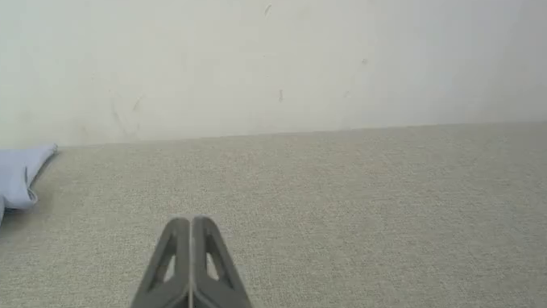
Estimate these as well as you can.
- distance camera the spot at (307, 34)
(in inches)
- Maybe 24.0in.
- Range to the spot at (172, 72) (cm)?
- It's 59.6cm away.
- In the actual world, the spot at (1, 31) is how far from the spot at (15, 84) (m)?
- About 0.080m, straight-line.
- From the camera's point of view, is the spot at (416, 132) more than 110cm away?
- no
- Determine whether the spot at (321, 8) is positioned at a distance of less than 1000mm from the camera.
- yes
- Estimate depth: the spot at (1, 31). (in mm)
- Somewhere near 511mm.
